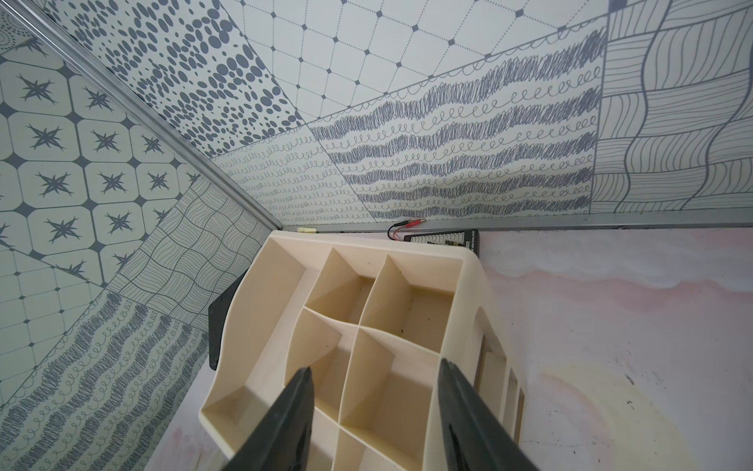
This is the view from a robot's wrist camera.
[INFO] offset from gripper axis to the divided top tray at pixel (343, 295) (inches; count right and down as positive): -1.0, 2.3
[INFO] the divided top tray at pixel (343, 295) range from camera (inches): 8.8
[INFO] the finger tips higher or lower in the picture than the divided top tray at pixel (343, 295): lower
